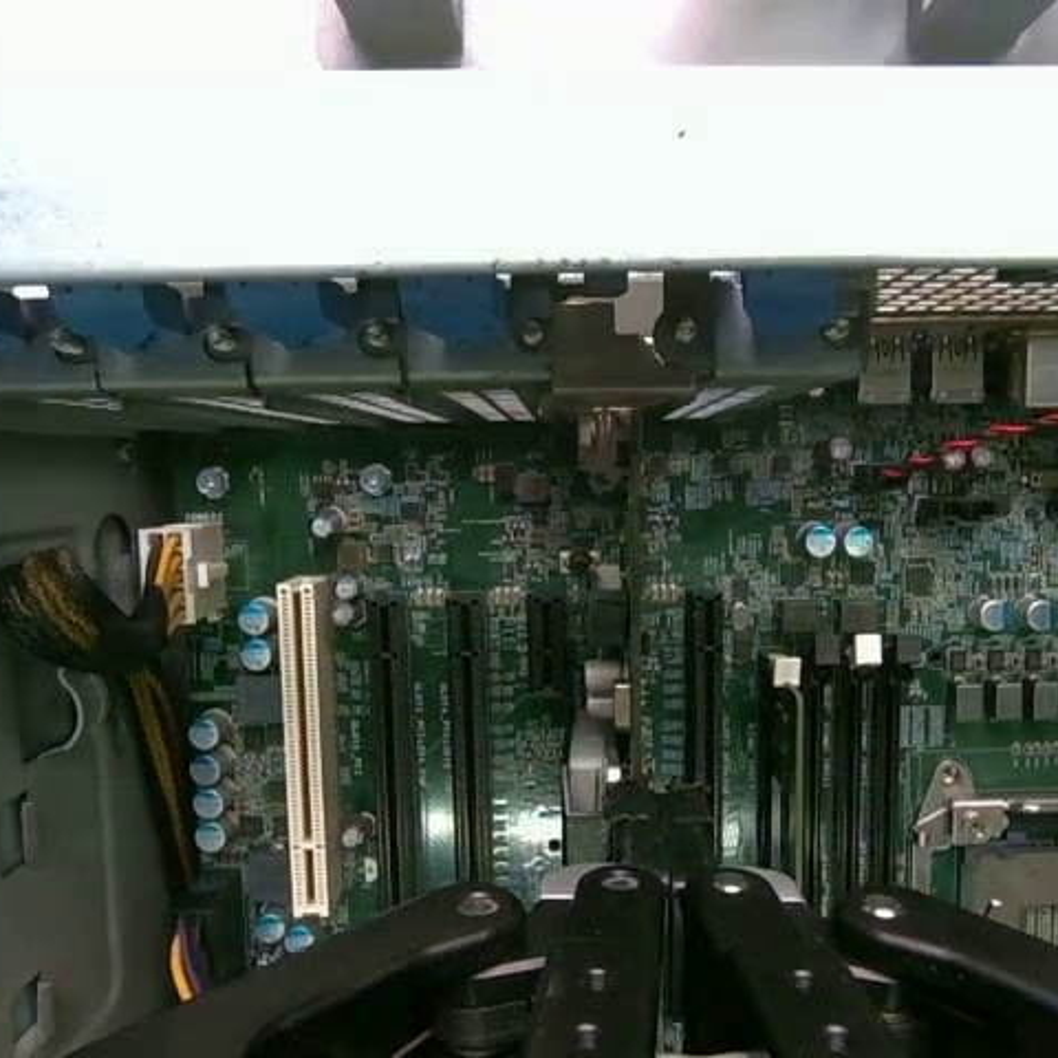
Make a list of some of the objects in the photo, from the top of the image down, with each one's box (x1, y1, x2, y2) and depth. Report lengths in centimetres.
- white power connector: [137, 522, 227, 626]; 20.6 cm
- blue capacitor: [833, 522, 875, 560]; 22.0 cm
- white PCI slot: [276, 577, 342, 917]; 21.6 cm
- black memory slot: [527, 589, 571, 694]; 22.1 cm
- black memory slot: [683, 591, 723, 820]; 22.0 cm
- black memory slot: [447, 593, 492, 882]; 22.6 cm
- black memory slot: [366, 595, 423, 906]; 22.1 cm
- blue capacitor: [238, 597, 278, 637]; 21.8 cm
- blue capacitor: [240, 637, 273, 674]; 21.8 cm
- black memory slot: [862, 666, 904, 886]; 22.4 cm
- black memory slot: [822, 668, 862, 895]; 23.2 cm
- blue capacitor: [187, 708, 234, 752]; 22.0 cm
- blue capacitor: [190, 745, 236, 787]; 22.2 cm
- blue capacitor: [192, 787, 229, 820]; 22.2 cm
- blue capacitor: [194, 820, 229, 855]; 22.2 cm
- blue capacitor: [253, 910, 287, 946]; 22.5 cm

